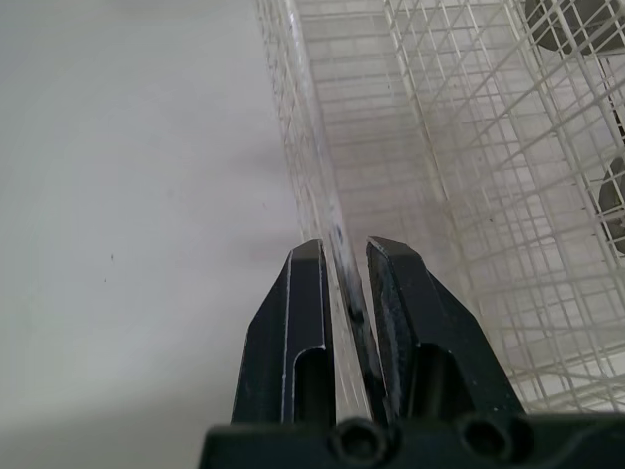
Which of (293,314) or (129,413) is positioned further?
(129,413)

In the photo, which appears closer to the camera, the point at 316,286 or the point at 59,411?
the point at 316,286

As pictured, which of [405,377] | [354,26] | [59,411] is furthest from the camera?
[354,26]

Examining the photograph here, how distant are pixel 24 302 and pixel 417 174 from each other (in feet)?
0.61

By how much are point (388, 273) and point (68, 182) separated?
161 mm

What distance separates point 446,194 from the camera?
19.7 centimetres

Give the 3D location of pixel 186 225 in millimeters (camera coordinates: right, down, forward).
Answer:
(-57, -4, 177)

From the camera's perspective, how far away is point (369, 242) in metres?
0.09

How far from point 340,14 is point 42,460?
25.1 centimetres

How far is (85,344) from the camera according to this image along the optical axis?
0.527 feet

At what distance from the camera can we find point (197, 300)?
171 mm

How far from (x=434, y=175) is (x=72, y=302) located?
0.584ft

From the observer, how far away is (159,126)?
186mm

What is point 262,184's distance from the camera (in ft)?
0.61

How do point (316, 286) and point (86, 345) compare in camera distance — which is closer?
point (316, 286)

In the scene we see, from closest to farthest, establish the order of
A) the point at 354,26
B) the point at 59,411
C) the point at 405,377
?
the point at 405,377 < the point at 59,411 < the point at 354,26

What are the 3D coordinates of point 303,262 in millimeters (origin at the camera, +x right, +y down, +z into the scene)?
(-2, 6, 79)

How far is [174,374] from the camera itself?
162mm

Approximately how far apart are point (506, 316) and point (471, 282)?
23 mm

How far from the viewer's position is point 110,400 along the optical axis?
0.16m

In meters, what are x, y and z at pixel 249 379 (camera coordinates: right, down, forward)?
(-0.010, 0.022, 0.060)

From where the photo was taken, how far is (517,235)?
0.20m

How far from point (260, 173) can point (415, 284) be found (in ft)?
0.42
